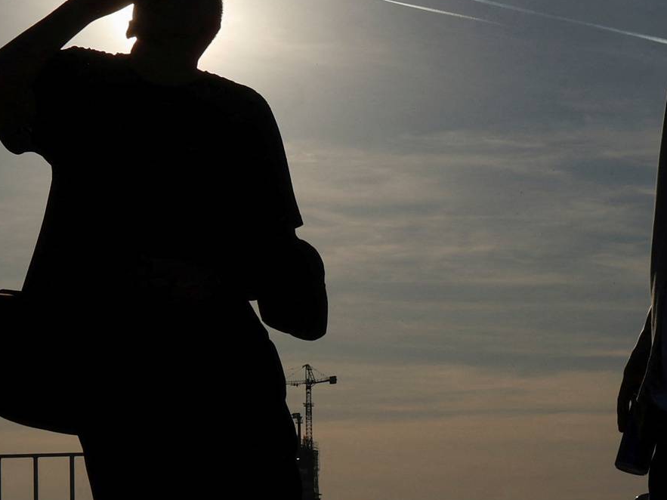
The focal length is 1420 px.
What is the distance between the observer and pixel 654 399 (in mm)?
2757

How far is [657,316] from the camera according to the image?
2.79 meters

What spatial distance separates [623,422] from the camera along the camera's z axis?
3.00 m

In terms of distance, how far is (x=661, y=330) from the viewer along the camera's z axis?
2759mm

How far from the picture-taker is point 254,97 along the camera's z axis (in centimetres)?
326
